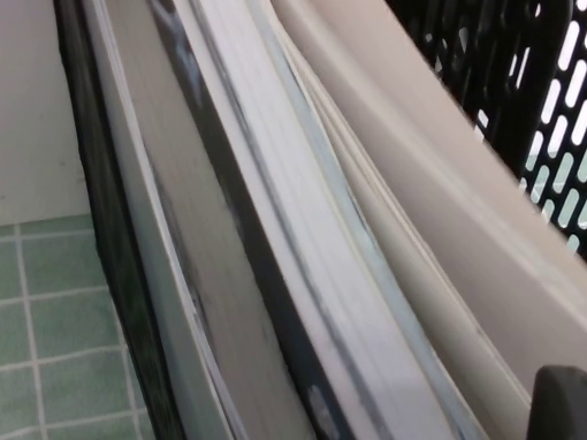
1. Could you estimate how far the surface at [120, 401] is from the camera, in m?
~0.401 m
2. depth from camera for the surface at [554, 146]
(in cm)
~37.6 cm
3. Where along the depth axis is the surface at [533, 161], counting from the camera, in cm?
~39.3 cm
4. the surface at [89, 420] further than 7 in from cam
Yes
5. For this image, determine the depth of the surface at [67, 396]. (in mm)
~396 mm
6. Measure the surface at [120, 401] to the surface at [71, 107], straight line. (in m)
~0.165 m
